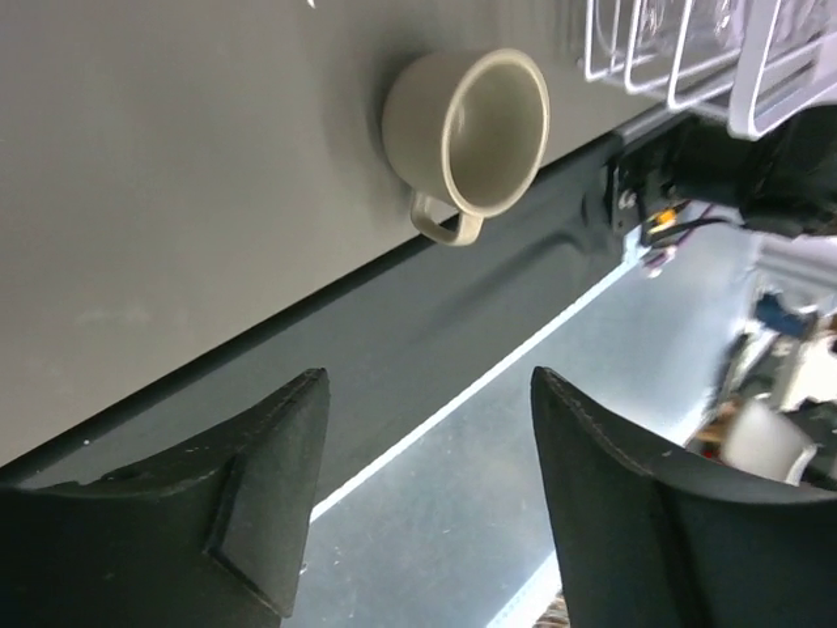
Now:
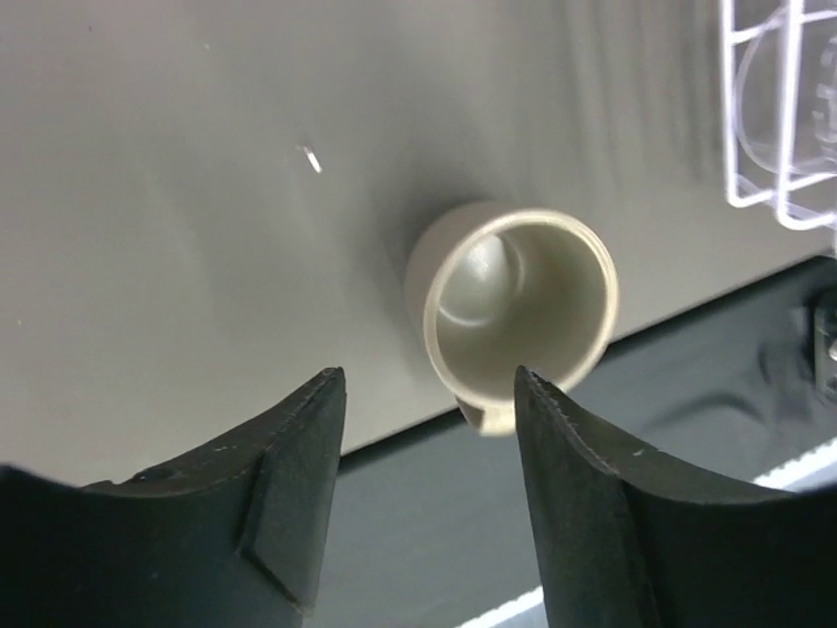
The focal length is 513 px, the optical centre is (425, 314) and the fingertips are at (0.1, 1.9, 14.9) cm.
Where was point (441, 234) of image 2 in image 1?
[432, 74]
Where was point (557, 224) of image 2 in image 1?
[520, 64]
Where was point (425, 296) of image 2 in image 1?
[442, 124]
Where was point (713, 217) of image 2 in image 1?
[565, 93]
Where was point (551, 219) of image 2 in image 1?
[517, 59]
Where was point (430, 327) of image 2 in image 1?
[446, 152]
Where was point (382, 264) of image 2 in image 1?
[358, 105]
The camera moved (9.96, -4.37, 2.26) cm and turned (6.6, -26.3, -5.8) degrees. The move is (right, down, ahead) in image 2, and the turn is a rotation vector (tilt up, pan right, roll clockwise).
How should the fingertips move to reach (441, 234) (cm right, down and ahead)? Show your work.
In image 1: (432, 74)
Lens distortion: small
With the camera's turn undone = (432, 74) rotated by (-6.6, 26.3, 5.8) degrees = (705, 132)
Parallax in x = 705 - 441 = 264 px
Pixels from centre = 705 - 425 = 280 px
Depth = (focal length × move right - pixels from centre × move ahead) / parallax = (513 × 9.96 - 280 × 2.26) / 264 = (5109.48 - 632.8) / 264 = 4476.68 / 264 = 17.0 cm
Right of the camera = (x - centre x) × depth / focal length = (441 - 425) × 17.0 / 513 = 0.5 cm
Down from the camera = (y - centre y) × depth / focal length = (234 - 314) × 17.0 / 513 = -2.7 cm
Offset = (right, down, depth) - fingertips = (0.5, -2.7, 17.0) - (0.1, 1.9, 14.9) = (0.4, -4.6, 2.1) cm
Between the fingers? no
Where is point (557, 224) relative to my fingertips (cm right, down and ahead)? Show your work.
In image 1: (520, 64)
Lens distortion: small
With the camera's turn undone = (520, 64) rotated by (-6.6, 26.3, 5.8) degrees = (824, 112)
Parallax in x = 824 - 557 = 267 px
Pixels from centre = 824 - 425 = 399 px
Depth = (focal length × move right - pixels from centre × move ahead) / parallax = (513 × 9.96 - 399 × 2.26) / 267 = (5109.48 - 901.74) / 267 = 4207.74 / 267 = 15.8 cm
Right of the camera = (x - centre x) × depth / focal length = (557 - 425) × 15.8 / 513 = 4.1 cm
Down from the camera = (y - centre y) × depth / focal length = (224 - 314) × 15.8 / 513 = -2.8 cm
Offset = (right, down, depth) - fingertips = (4.1, -2.8, 15.8) - (0.1, 1.9, 14.9) = (4.0, -4.7, 0.9) cm
Between the fingers? no
